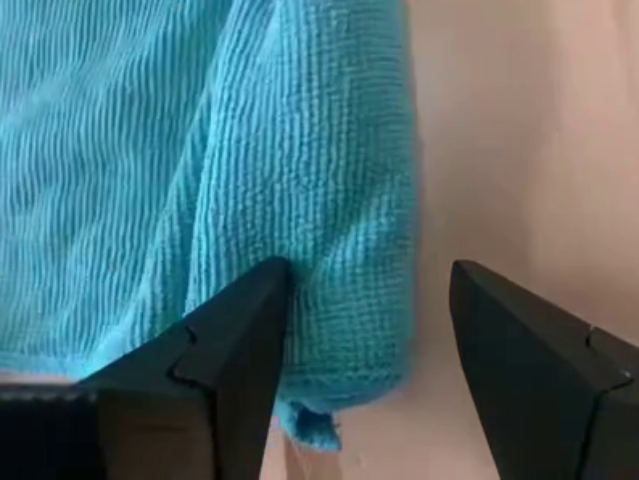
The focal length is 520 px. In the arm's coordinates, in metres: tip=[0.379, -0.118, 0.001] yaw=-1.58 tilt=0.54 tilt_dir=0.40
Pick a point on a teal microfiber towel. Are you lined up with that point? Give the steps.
Teal microfiber towel: pixel (113, 123)
Where the gripper would land: (379, 286)
Error right in the image ~ -0.074 m
Error up in the image ~ 0.043 m
Image right, in the arm's axes = (cos(yaw), sin(yaw)) = (cos(-1.58), sin(-1.58)) = (-0.009, -1.000)
Image up, in the arm's axes = (-sin(yaw), cos(yaw)) = (1.000, -0.009)
Move = error right * image right + error up * image up = -0.074 * (-0.009, -1.000) + 0.043 * (1.000, -0.009) = (0.044, 0.074) m
New position = tip + move = (0.379, -0.118) + (0.044, 0.074) = (0.423, -0.044) m
Distance to move = sqrt(0.044**2 + 0.074**2) = 0.086 m
Lined up (within 0.02 m)? 0.086 >= 0.02, so no
